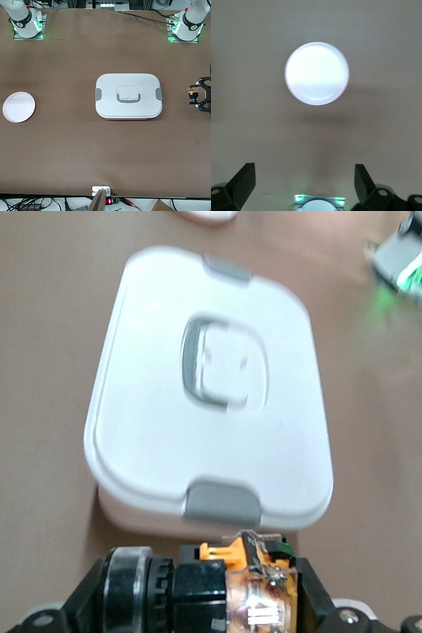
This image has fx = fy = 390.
Question: Looking at this photo, would you say the orange switch located at 231,554 is nearer to the camera than the point at 155,498?
Answer: Yes

Question: depth of the point at 114,592
Give it in centimetres.
Answer: About 12.8 cm

Question: Please identify which of the point at 409,382 and the point at 195,325 is nearest the camera.
Answer: The point at 195,325

Question: If I'm looking through this camera, how far away is the point at 349,426 (centimetres)?
Answer: About 65.3 cm

Question: I want to know how far the point at 290,596 is from the camera. Give it in centimetres.
Answer: About 13.2 cm

